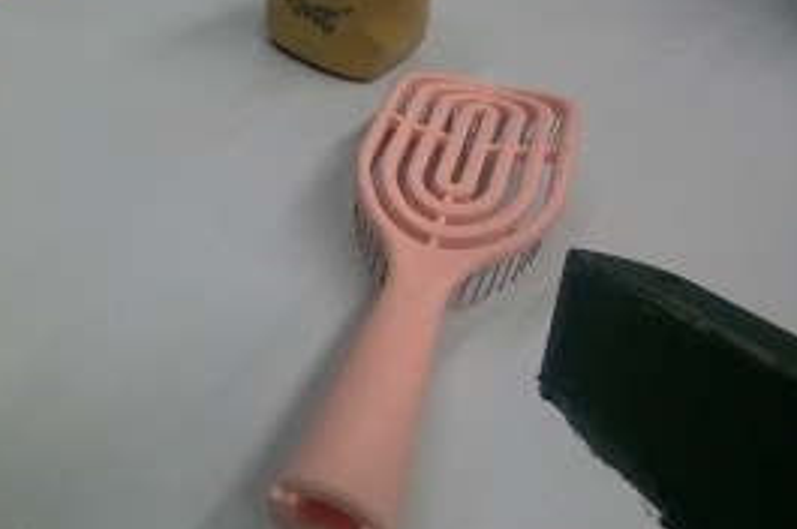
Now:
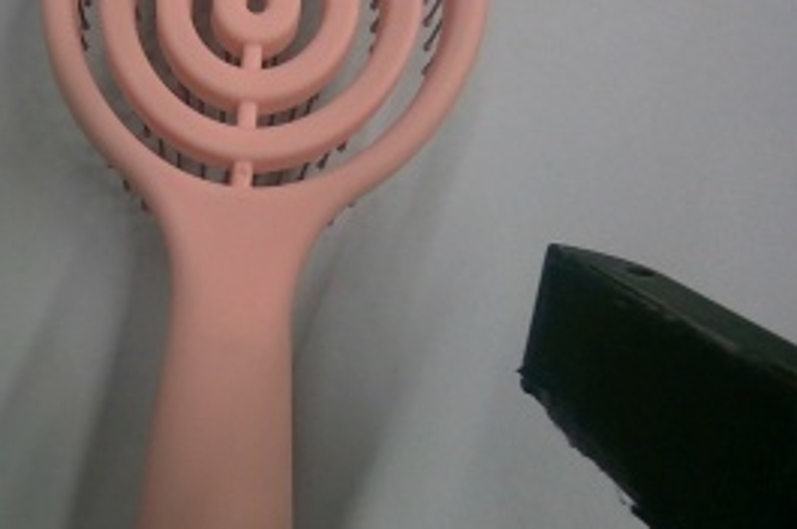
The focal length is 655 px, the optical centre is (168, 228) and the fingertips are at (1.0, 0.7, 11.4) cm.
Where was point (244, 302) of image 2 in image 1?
[422, 291]
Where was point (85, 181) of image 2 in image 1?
[341, 255]
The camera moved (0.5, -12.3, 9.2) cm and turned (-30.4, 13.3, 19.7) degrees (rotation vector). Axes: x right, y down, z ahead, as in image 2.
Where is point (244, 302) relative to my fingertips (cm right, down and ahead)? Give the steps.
Match in image 1: (422, 291)
Lens distortion: small
Corrected for the turn = (422, 291) rotated by (30.4, -13.3, -19.7) degrees = (222, -136)
Disparity in y = -136 - 302 = -438 px
Pixels from centre = -136 - 228 = -364 px
Depth = (focal length * move down - pixels from centre * move ahead) / disparity = (655 * (-12.3) - (-364) * 9.2) / (-438) = (-8056.5 - (-3348.8)) / (-438) = -4707.7 / (-438) = 10.7 cm
Right of the camera = (x - centre x) * depth / focal length = (244 - 168) * 10.7 / 655 = 1.2 cm
Down from the camera = (y - centre y) * depth / focal length = (302 - 228) * 10.7 / 655 = 1.2 cm
Offset = (right, down, depth) - fingertips = (1.2, 1.2, 10.7) - (1.0, 0.7, 11.4) = (0.2, 0.5, -0.7) cm
Between the fingers? yes
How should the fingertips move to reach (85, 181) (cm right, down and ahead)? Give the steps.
Match in image 1: (341, 255)
Lens distortion: small
Corrected for the turn = (341, 255) rotated by (30.4, -13.3, -19.7) degrees = (131, -153)
Disparity in y = -153 - 181 = -334 px
Pixels from centre = -153 - 228 = -381 px
Depth = (focal length * move down - pixels from centre * move ahead) / disparity = (655 * (-12.3) - (-381) * 9.2) / (-334) = (-8056.5 - (-3505.2)) / (-334) = -4551.3 / (-334) = 13.6 cm
Right of the camera = (x - centre x) * depth / focal length = (85 - 168) * 13.6 / 655 = -1.7 cm
Down from the camera = (y - centre y) * depth / focal length = (181 - 228) * 13.6 / 655 = -1.0 cm
Offset = (right, down, depth) - fingertips = (-1.7, -1.0, 13.6) - (1.0, 0.7, 11.4) = (-2.7, -1.7, 2.2) cm
Between the fingers? no
